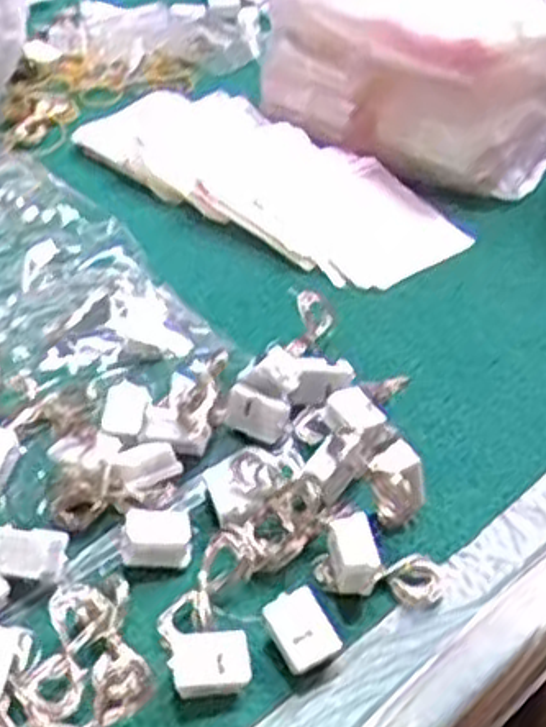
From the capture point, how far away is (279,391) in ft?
1.519

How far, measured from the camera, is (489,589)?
40.3 cm

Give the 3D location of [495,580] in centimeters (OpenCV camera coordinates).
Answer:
(8.9, 8.7, 40.7)

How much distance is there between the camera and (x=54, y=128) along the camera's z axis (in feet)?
2.244

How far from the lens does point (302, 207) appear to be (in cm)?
58.7

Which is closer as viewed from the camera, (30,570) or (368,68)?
(30,570)

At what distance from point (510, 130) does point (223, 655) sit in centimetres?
37.4

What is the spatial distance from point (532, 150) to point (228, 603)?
368 millimetres

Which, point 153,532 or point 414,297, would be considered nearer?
point 153,532

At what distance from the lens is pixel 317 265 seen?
0.562 meters

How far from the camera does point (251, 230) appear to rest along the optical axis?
22.77 inches

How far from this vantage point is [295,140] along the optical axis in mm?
624

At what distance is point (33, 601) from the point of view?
400 millimetres

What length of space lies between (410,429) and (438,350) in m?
0.061

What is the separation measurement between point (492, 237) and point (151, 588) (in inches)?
11.72

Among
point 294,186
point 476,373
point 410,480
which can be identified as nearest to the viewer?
point 410,480

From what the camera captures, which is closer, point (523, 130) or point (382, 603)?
point (382, 603)

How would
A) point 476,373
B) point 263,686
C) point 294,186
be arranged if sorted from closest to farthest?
point 263,686, point 476,373, point 294,186

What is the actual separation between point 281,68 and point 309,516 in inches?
13.85

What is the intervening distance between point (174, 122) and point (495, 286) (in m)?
0.231

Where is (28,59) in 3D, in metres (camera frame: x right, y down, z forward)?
(-0.175, -0.217, 0.747)

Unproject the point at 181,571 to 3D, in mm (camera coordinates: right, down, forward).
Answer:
(-37, 83, 409)

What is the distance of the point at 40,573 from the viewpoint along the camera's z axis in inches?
15.64
